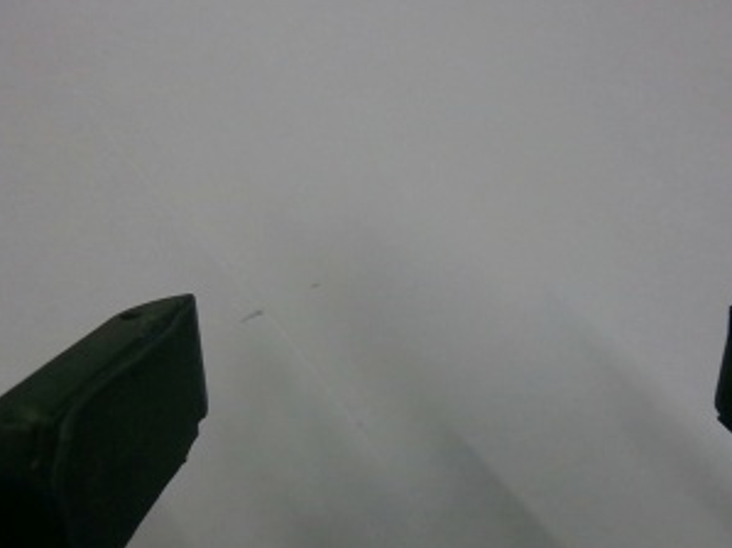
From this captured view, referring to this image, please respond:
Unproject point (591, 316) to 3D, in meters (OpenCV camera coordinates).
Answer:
(0.068, 0.013, 0.154)

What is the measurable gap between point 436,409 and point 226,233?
8.0 centimetres

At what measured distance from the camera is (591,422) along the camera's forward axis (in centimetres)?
13.5

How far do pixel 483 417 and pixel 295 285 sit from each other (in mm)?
63

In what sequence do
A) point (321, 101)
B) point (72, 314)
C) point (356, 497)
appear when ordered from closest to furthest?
point (356, 497) < point (72, 314) < point (321, 101)

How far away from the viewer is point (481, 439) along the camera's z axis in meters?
0.131

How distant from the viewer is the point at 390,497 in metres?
0.122

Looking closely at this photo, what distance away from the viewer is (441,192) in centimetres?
17.7

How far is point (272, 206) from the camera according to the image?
0.169 m

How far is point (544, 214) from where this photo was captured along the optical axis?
175 millimetres

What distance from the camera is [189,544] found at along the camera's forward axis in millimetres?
115

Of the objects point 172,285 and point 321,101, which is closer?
point 172,285

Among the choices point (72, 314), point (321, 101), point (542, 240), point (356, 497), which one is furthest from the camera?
point (321, 101)

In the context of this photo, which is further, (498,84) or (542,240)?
(498,84)

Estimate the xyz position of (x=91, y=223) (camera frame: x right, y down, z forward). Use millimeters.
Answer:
(-78, -14, 160)

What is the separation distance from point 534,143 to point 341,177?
0.246 ft

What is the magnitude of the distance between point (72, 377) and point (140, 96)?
154 millimetres

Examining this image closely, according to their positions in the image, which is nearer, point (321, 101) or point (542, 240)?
point (542, 240)

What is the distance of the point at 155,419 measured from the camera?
0.243 feet

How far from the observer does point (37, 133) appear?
17.9 cm

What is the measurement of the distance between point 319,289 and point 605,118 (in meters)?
0.139

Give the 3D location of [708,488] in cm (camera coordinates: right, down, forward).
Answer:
(8.7, 5.5, 12.7)

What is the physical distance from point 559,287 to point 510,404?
4.3 centimetres
